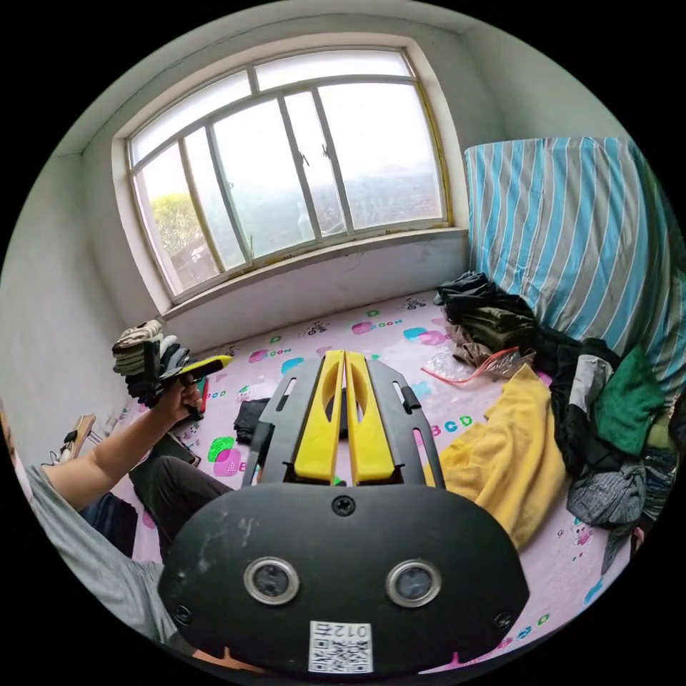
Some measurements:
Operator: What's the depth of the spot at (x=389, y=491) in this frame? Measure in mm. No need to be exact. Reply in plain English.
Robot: The spot at (x=389, y=491) sits about 49 mm away.
